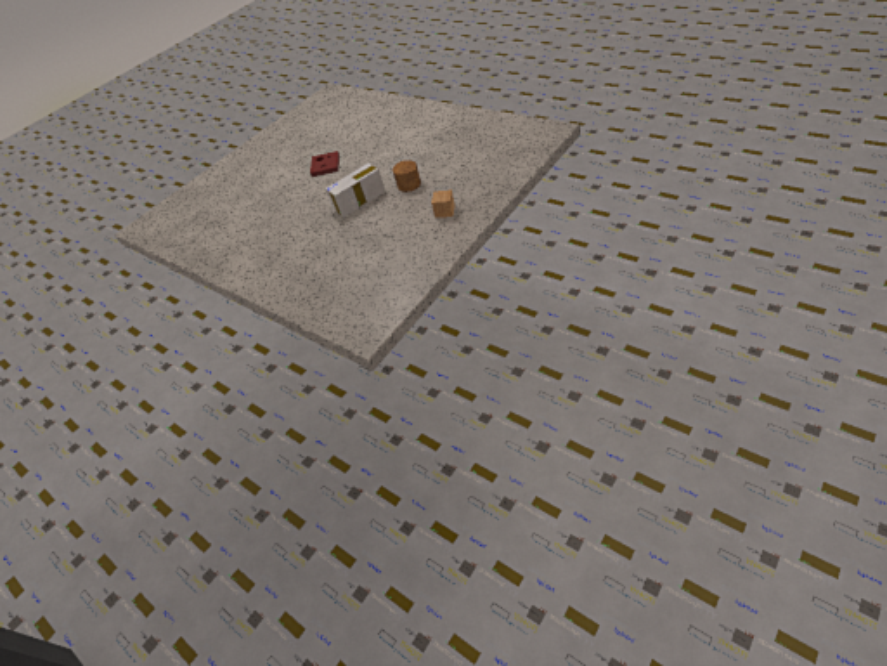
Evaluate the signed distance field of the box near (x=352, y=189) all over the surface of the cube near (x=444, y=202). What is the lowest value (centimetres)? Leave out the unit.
13.8
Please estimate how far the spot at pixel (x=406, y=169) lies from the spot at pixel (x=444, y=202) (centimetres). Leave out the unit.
14.4
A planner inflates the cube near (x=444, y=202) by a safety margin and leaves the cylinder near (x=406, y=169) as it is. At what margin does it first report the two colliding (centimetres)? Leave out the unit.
8.4
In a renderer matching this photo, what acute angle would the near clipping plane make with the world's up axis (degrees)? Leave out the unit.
48
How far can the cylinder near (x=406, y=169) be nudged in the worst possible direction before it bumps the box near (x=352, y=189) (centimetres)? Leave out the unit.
2.6
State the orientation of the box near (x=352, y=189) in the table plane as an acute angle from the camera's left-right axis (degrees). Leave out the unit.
40
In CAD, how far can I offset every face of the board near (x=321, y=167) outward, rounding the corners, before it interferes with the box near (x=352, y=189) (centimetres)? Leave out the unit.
12.3
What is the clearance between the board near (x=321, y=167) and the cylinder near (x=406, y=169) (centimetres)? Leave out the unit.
17.2
